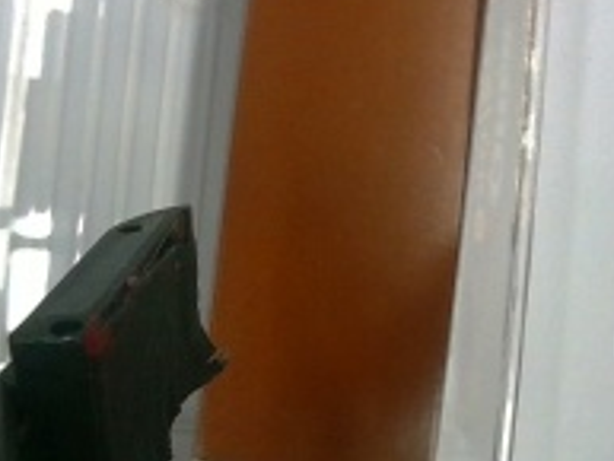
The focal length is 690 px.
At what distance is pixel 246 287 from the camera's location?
0.469ft

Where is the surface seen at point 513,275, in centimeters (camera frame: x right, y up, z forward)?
(6.0, -1.3, 19.6)

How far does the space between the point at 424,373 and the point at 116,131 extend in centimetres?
11.3

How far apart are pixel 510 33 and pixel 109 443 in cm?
16.8

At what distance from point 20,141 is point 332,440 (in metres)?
0.125

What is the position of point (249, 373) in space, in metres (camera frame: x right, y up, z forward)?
(-0.011, -0.029, 0.142)

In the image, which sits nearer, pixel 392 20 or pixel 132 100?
pixel 392 20

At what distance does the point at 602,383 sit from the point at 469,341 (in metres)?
0.041

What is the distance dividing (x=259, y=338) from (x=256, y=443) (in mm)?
21

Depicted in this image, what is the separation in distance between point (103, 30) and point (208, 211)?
0.059 m

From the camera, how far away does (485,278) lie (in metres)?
0.197

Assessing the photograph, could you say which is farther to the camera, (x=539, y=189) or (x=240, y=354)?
(x=539, y=189)

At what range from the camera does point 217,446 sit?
0.142 m

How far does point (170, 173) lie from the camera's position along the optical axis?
0.199m

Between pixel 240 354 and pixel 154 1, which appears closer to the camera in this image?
pixel 240 354

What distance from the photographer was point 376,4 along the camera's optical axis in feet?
0.469

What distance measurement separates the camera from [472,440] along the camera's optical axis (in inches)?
7.72

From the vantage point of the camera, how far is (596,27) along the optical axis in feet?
0.647

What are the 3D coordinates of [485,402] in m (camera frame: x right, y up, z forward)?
(0.052, -0.050, 0.196)

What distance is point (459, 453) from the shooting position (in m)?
0.196

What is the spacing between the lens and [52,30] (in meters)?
0.200
